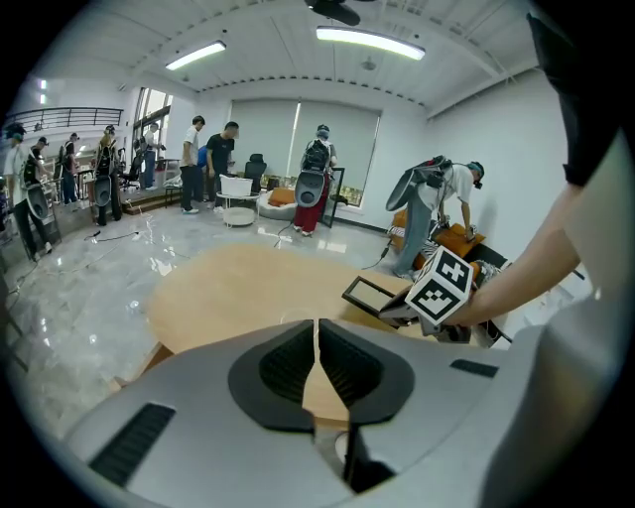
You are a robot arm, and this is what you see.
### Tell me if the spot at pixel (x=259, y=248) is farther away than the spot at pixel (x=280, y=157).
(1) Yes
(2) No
2

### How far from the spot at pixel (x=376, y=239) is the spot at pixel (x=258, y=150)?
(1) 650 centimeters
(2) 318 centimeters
2

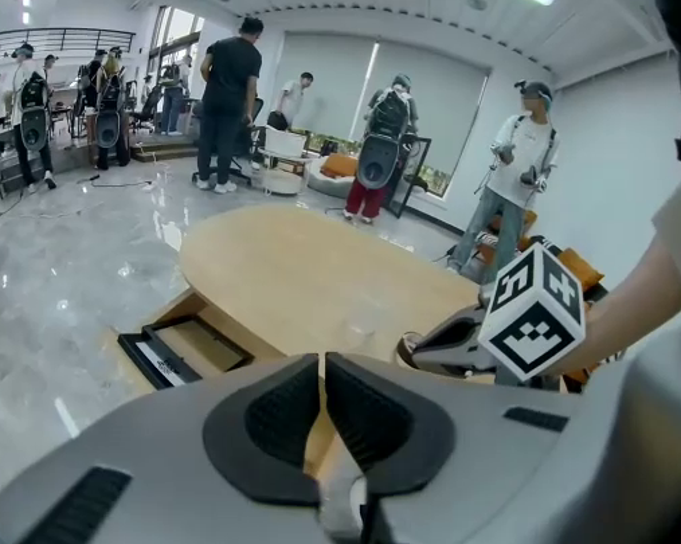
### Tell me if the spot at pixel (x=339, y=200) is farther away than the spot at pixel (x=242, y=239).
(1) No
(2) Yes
2

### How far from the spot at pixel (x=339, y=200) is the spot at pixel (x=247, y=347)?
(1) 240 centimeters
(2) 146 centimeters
1

